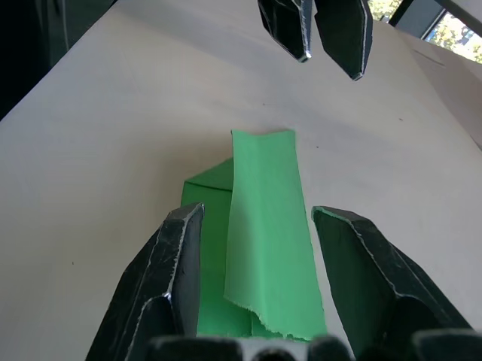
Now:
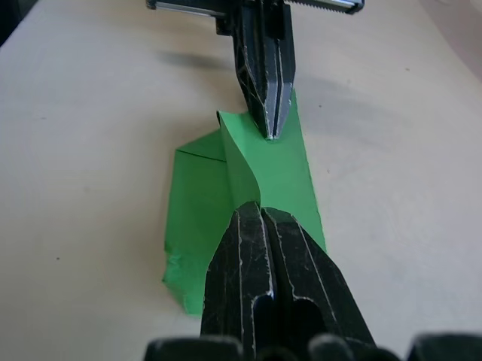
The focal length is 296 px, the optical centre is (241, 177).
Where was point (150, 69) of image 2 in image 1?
[138, 103]
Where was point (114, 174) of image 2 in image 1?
[86, 199]
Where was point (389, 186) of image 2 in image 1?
hidden
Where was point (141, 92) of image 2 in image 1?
[126, 123]
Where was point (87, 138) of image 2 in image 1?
[67, 163]
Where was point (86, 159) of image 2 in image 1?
[61, 183]
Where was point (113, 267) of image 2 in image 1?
[68, 290]
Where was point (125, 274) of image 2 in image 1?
[79, 297]
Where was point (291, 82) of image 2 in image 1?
moved
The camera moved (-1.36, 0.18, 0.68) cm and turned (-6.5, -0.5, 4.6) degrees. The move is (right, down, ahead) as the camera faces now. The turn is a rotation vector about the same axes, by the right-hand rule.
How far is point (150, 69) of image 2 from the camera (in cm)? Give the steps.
Same point in image 1: (138, 103)
Lens distortion: small
With the camera's turn undone = (138, 103) rotated by (6.5, 0.5, -4.6) degrees = (130, 75)
Shift in x = 130 − 150 = -20 px
Pixels from centre = 130 − 241 = -111 px
Depth = (focal length × move right − pixels from centre × move ahead) / shift = (296 × (-1.36) − (-111) × 0.68) / (-20) = (-402.56 − (-75.48)) / (-20) = -327.08 / (-20) = 16.4 cm
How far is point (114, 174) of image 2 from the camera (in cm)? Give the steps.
Same point in image 1: (86, 199)
Lens distortion: small
With the camera's turn undone = (86, 199) rotated by (6.5, 0.5, -4.6) degrees = (91, 178)
Shift in x = 91 − 114 = -23 px
Pixels from centre = 91 − 241 = -150 px
Depth = (focal length × move right − pixels from centre × move ahead) / shift = (296 × (-1.36) − (-150) × 0.68) / (-23) = (-402.56 − (-102)) / (-23) = -300.56 / (-23) = 13.1 cm
